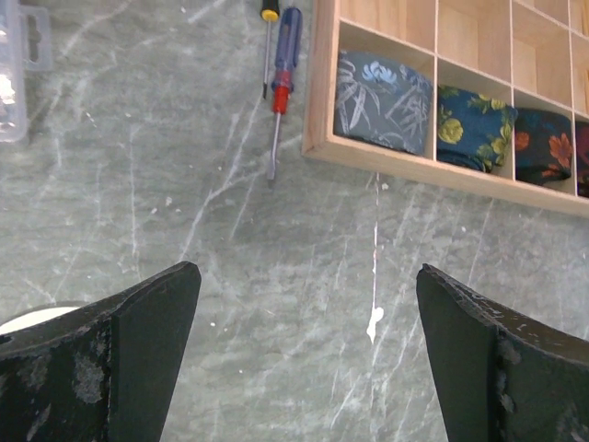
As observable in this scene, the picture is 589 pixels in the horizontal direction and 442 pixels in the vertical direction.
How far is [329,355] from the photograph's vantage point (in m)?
0.351

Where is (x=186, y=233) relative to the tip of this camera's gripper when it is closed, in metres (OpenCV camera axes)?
(-0.088, -0.009, 0.168)

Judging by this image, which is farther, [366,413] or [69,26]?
[366,413]

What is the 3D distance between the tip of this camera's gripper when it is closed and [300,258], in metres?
0.203

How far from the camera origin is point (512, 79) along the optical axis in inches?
16.43

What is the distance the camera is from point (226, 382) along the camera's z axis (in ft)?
1.035

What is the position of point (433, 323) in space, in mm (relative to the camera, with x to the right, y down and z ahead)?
(45, 33, 124)

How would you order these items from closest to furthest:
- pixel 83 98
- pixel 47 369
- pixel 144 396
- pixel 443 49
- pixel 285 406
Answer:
1. pixel 47 369
2. pixel 144 396
3. pixel 83 98
4. pixel 285 406
5. pixel 443 49

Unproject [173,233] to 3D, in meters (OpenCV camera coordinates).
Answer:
(-0.093, 0.010, 0.314)

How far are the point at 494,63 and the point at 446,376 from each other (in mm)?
445

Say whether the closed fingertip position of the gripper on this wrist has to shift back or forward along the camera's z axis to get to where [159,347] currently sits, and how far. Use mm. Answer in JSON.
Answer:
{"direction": "back", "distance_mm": 32}

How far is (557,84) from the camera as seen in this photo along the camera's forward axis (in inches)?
18.82

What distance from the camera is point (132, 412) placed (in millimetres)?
101

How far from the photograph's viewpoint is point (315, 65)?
14.11 inches

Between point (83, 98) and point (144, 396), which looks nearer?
point (144, 396)

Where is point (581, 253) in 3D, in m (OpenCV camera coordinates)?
(0.389, 0.044, 0.508)

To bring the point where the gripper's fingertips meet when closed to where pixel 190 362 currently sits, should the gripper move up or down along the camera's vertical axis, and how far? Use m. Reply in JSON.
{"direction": "down", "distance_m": 0.089}

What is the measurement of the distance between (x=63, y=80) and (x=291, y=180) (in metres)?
0.187

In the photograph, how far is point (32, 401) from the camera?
0.067 metres

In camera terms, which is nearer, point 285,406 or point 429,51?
point 285,406

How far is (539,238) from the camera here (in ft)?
1.570

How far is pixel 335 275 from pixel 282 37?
221 millimetres

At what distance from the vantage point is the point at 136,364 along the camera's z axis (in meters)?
0.103

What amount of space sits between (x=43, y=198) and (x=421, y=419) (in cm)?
37.6

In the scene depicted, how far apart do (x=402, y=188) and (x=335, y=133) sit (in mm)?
115

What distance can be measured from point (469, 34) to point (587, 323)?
0.405m

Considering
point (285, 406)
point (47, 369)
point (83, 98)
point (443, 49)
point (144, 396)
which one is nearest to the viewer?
point (47, 369)
